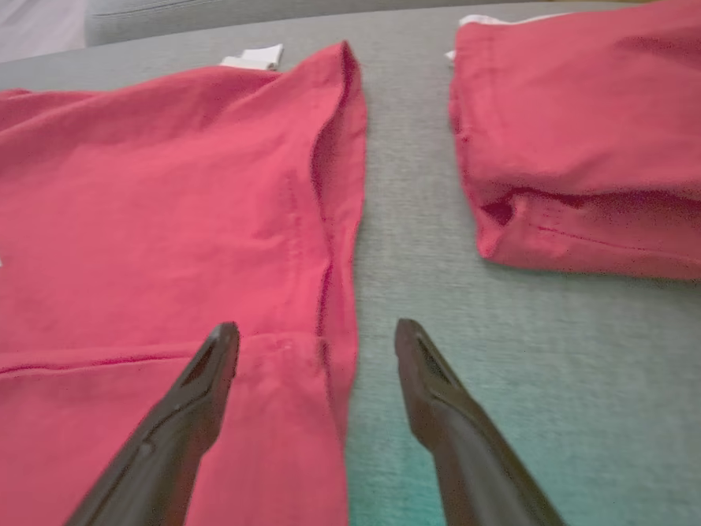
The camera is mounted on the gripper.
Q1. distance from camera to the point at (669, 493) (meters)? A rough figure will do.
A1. 0.11 meters, roughly.

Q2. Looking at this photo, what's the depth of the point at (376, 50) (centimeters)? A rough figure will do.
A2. It's 24 centimeters away.

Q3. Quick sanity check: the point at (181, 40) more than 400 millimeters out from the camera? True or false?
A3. false

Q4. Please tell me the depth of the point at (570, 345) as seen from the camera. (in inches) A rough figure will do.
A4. 5 inches from the camera.

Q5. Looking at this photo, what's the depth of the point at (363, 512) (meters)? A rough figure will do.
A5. Close to 0.10 meters.

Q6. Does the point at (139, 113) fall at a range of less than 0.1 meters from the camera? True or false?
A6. false

